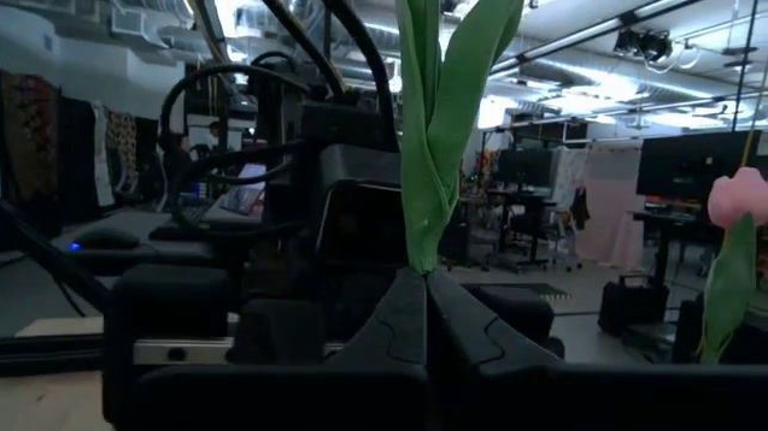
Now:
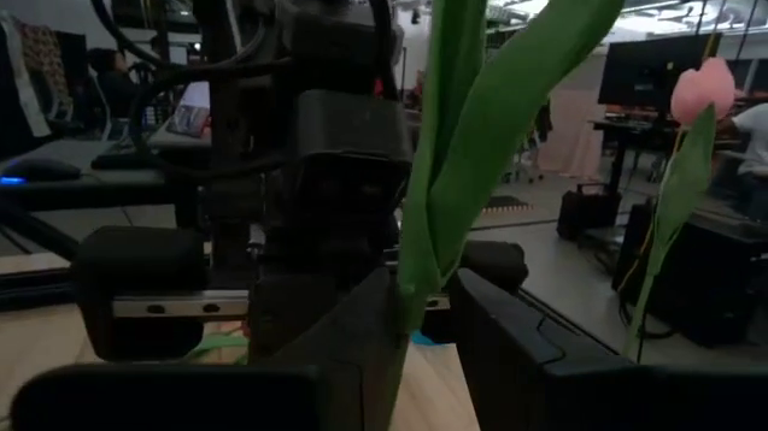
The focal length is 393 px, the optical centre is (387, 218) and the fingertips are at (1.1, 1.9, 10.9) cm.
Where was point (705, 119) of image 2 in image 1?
[743, 226]
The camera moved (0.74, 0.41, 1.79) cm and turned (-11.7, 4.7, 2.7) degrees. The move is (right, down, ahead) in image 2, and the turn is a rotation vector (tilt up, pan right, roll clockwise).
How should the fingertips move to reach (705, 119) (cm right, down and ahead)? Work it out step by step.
Same point in image 1: (743, 226)
Lens distortion: small
With the camera's turn undone = (743, 226) rotated by (11.7, -4.7, -2.7) degrees = (693, 132)
Shift in y = 132 - 119 = 13 px
Pixels from centre = 132 - 218 = -86 px
Depth = (focal length · move down - pixels from centre · move ahead) / shift = (393 · 0.41 - (-86) · 1.79) / 13 = (161.13 - (-153.94)) / 13 = 315.07 / 13 = 24.2 cm
Right of the camera ≈ 19.9 cm
Down from the camera ≈ -6.1 cm
From the fingertips = (right, down, depth) - fingertips = (19.9, -6.1, 24.2) - (1.1, 1.9, 10.9) = (18.8, -8.0, 13.3) cm
Between the fingers? no
